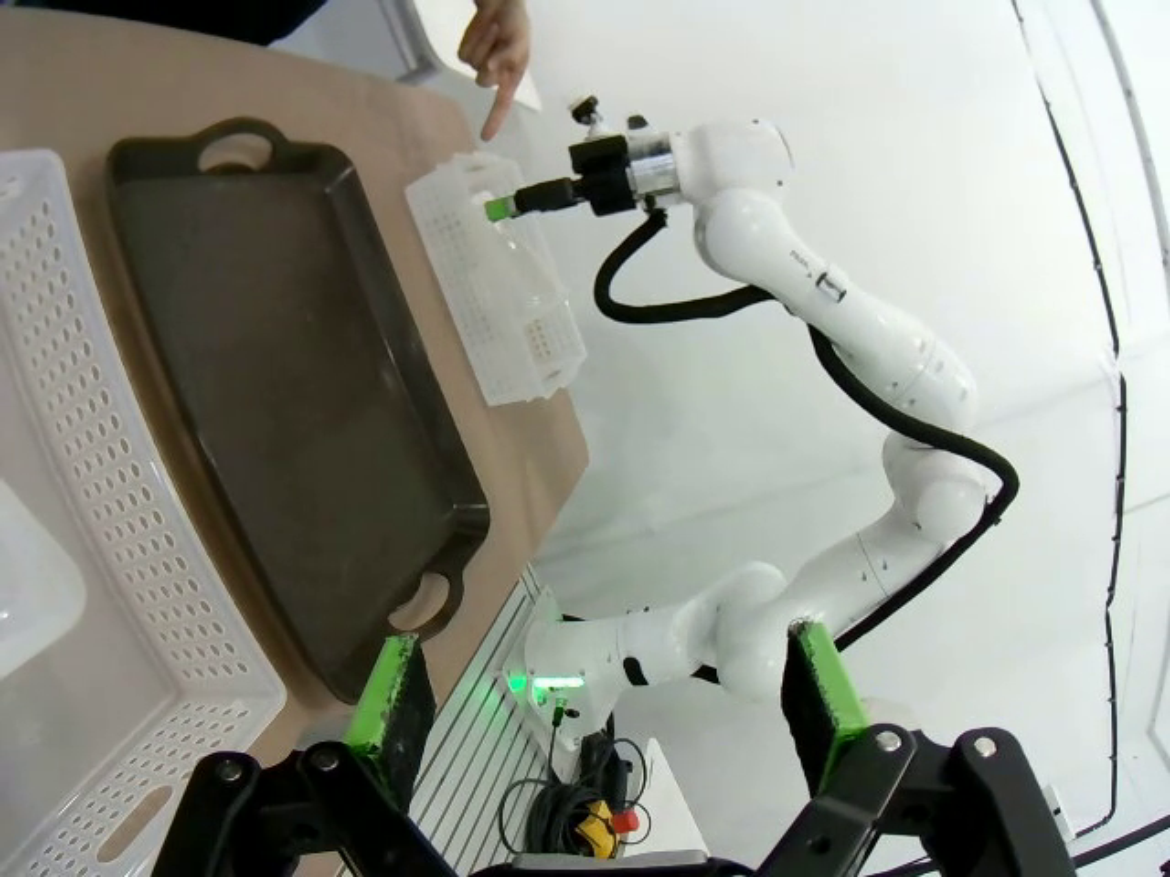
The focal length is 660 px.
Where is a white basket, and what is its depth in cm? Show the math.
Location: (494, 269)
Endpoints: (453, 159), (542, 396)
Size in the image = √((542 - 453)² + (396 - 159)²) = 253 px
Real size ≈ 27.5 cm
Distance = focal length · real size / size in the image = 660 · 27.5 / 253 = 71.7 cm
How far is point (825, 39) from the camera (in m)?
1.259
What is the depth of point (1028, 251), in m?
1.307
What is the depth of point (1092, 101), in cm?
111.1
